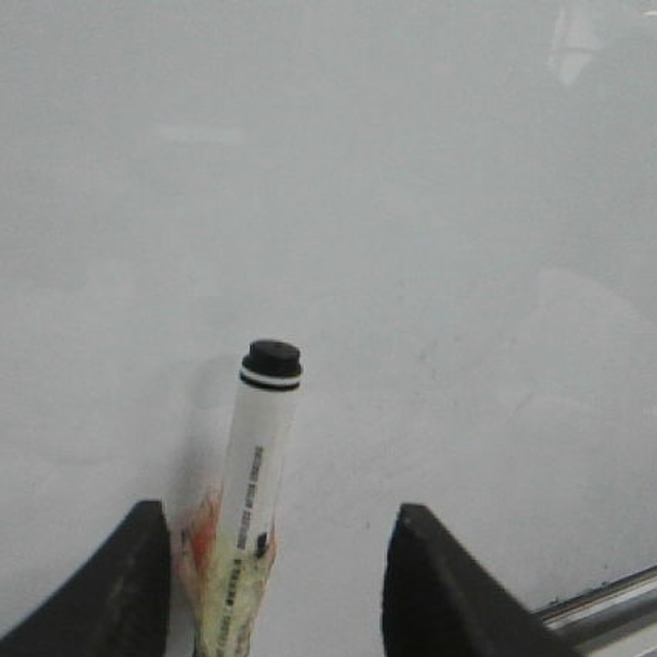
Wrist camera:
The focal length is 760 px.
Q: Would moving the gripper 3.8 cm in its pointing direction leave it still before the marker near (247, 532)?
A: yes
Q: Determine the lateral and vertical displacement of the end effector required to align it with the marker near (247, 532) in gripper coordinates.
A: 0.8 cm left / 4.2 cm down
